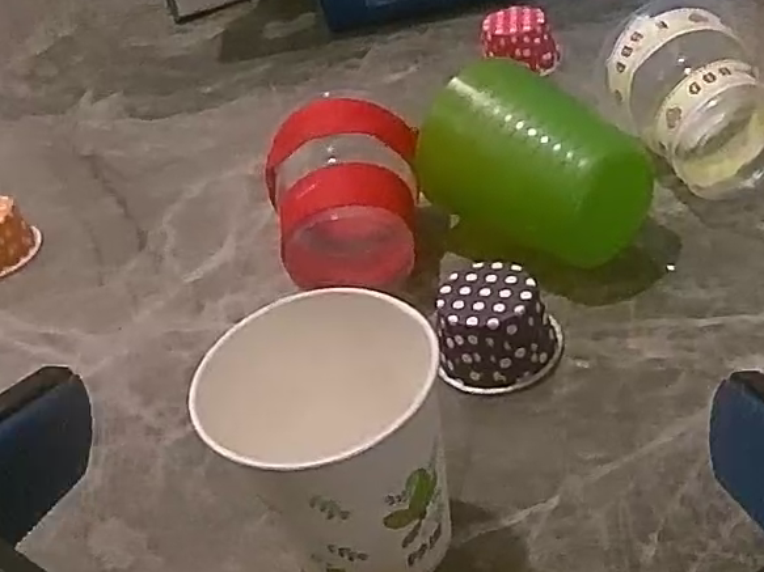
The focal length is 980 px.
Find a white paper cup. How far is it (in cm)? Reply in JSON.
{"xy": [323, 398], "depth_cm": 28.8}
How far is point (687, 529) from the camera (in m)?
0.275
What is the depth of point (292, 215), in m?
0.386
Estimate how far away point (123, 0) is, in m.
0.833
